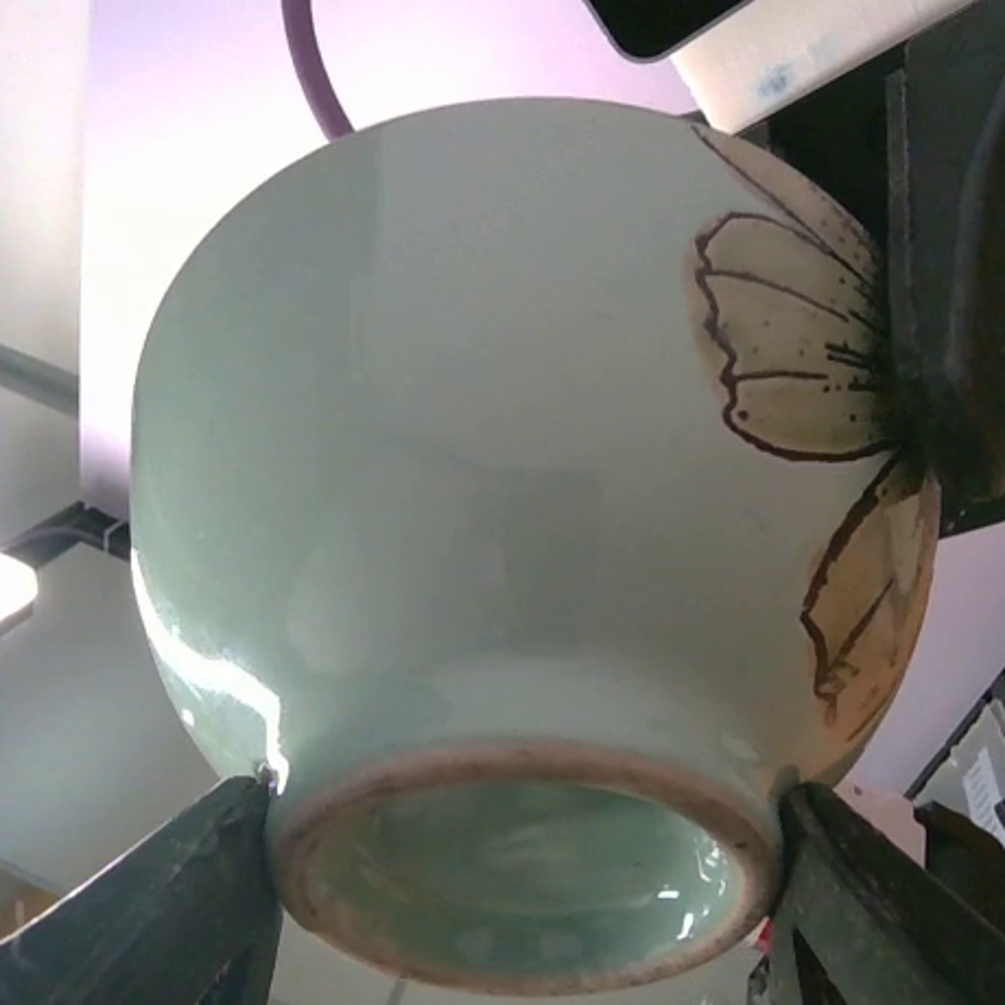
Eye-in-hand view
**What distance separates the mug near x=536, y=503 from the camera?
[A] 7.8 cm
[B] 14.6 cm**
A

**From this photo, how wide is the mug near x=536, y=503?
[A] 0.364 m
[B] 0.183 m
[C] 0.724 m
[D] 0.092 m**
D

